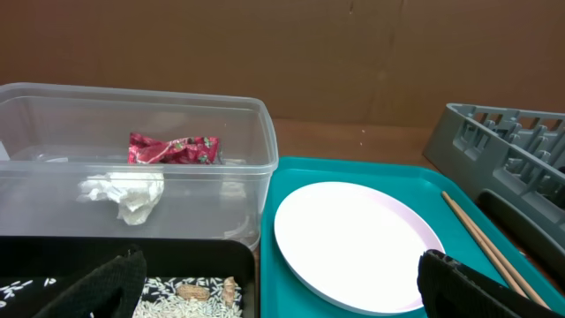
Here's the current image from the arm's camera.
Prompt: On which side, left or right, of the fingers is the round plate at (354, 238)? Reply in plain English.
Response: Hmm, right.

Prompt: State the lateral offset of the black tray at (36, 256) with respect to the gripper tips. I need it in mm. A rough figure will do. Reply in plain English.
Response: 206 mm left, roughly.

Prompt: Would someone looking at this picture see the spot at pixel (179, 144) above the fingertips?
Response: Yes.

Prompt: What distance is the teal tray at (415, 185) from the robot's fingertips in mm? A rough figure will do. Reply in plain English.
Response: Approximately 419 mm.

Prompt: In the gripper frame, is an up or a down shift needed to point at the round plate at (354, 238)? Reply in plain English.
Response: It's down in the gripper's frame.

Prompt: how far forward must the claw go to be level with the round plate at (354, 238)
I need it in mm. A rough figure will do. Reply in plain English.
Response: Around 187 mm forward.

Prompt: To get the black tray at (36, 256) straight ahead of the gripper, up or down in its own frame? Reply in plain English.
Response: Move down.

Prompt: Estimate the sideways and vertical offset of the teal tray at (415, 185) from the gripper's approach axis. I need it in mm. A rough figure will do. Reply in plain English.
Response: The gripper should go 212 mm right and 164 mm down.

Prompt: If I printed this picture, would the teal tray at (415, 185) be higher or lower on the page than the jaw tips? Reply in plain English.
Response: In the picture, the teal tray at (415, 185) appears higher than the jaw tips.

